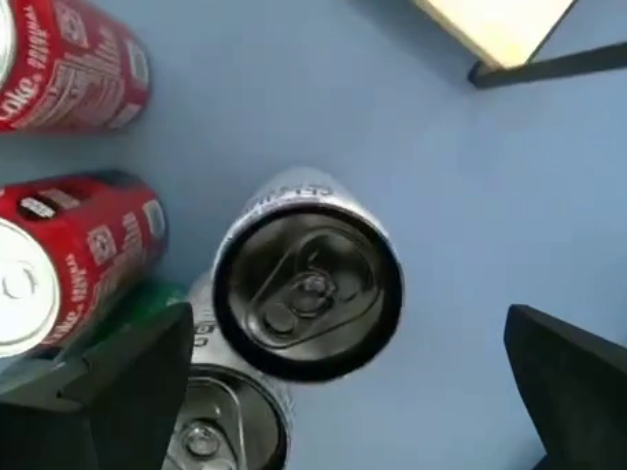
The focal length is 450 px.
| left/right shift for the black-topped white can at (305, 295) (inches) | 0.5 to the left |
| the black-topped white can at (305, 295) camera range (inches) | 5.2 |
